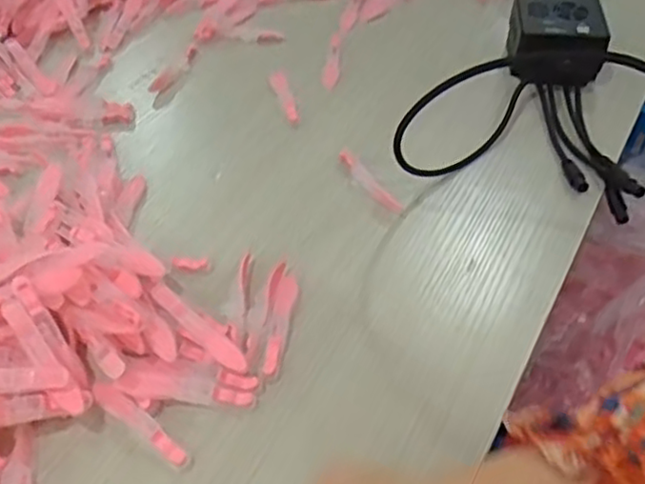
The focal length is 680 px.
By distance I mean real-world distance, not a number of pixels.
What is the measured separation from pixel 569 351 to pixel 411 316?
533 millimetres

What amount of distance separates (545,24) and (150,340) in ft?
1.352

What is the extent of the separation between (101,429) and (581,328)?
0.702 m

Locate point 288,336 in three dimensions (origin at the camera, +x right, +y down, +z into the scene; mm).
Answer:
(-21, 58, 416)

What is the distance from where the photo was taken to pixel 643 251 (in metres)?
0.953

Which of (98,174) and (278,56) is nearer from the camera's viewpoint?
(98,174)

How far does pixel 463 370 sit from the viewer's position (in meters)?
0.406

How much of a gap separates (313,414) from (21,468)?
15.6 cm

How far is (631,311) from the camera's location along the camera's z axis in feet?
2.974

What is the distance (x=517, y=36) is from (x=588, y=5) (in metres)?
0.075

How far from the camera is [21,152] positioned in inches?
20.98

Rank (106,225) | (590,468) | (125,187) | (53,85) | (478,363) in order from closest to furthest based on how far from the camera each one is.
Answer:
(590,468)
(478,363)
(106,225)
(125,187)
(53,85)

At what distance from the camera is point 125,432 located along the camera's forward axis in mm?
376

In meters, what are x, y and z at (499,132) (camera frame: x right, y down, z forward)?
(0.145, -0.089, 0.549)

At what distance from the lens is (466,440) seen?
0.375m

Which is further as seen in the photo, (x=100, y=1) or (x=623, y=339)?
(x=623, y=339)

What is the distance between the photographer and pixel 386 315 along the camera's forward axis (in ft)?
1.426

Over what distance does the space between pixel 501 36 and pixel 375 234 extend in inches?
12.56

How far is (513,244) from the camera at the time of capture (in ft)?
1.528

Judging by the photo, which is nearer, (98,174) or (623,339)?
(98,174)

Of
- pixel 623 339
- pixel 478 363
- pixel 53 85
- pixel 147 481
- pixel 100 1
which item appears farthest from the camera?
pixel 623 339

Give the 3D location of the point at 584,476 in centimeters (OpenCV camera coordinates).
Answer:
(10.8, 9.7, 27.8)

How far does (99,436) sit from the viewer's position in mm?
377
